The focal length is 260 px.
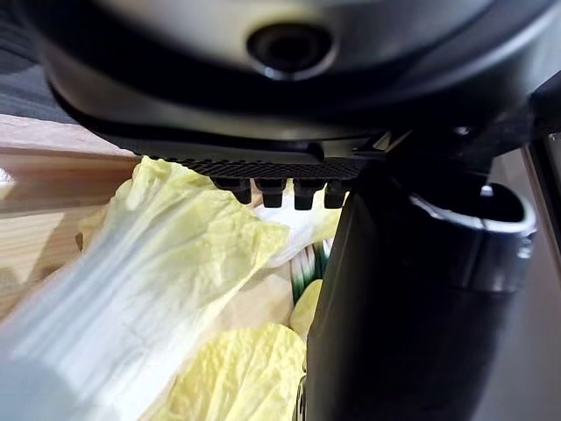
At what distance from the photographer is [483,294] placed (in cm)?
4.1

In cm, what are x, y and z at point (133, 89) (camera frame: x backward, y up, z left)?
(-4.4, 2.4, 2.7)

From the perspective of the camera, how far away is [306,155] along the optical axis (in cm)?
6.1

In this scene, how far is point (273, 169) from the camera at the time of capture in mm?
77

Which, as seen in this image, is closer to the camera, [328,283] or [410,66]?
[410,66]

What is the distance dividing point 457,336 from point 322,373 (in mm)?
37

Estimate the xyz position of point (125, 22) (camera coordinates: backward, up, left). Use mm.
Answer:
(-37, 30, 24)

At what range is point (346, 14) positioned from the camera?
0.118 feet

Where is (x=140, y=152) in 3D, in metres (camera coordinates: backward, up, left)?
(-0.062, 0.018, 0.036)

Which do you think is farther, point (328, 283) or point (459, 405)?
point (328, 283)

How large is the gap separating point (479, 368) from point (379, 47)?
5.5cm

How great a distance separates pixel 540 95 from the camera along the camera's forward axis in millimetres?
44

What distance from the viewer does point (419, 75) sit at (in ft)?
0.14

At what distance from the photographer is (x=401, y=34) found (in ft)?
0.12

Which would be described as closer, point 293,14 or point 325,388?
point 293,14

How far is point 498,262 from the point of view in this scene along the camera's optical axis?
0.04 m

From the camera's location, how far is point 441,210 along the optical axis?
4.2cm

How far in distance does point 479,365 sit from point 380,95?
0.05 metres

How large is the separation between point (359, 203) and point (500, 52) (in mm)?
32

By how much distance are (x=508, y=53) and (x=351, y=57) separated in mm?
24

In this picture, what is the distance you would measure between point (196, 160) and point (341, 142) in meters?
0.04
